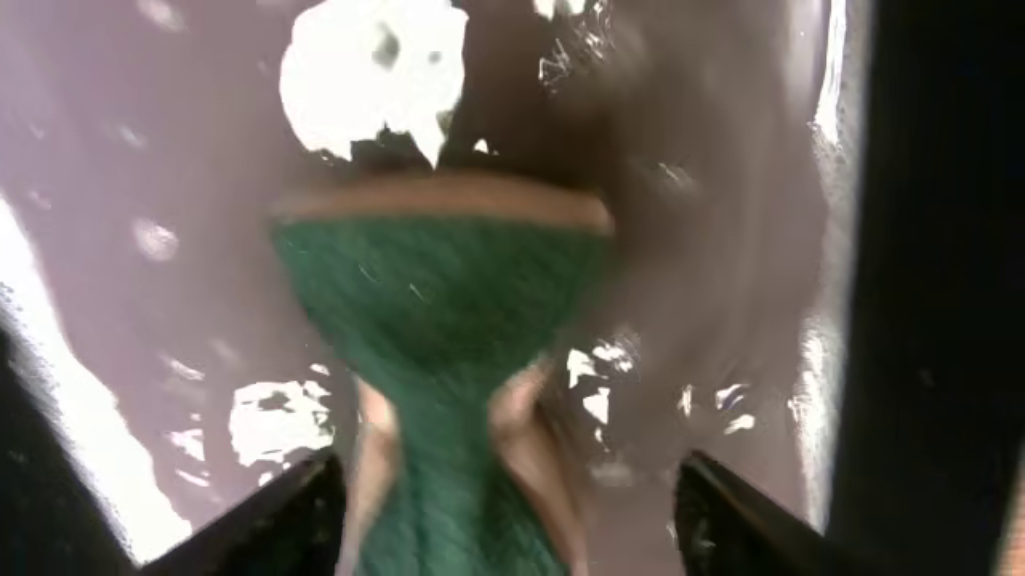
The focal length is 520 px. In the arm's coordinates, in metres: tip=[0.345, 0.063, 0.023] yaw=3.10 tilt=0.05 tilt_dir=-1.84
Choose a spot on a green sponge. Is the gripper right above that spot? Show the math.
Green sponge: pixel (441, 312)
Where the gripper would land: (506, 476)
Error right in the image ≈ -0.010 m
Error up in the image ≈ 0.035 m
Image right, in the arm's axes = (cos(yaw), sin(yaw)) = (cos(3.10), sin(3.10)) = (-0.999, 0.042)
Image up, in the arm's axes = (-sin(yaw), cos(yaw)) = (-0.042, -0.999)
Move = error right × image right + error up × image up = -0.010 × (-0.999, 0.042) + 0.035 × (-0.042, -0.999) = (0.009, -0.035) m
Goal = tip + move = (0.345, 0.063) + (0.009, -0.035) = (0.354, 0.028) m
Length of the move = √(0.009² + (-0.035)²) = 0.036 m
Lined up (within 0.02 m)? 0.036 ≥ 0.02, so no
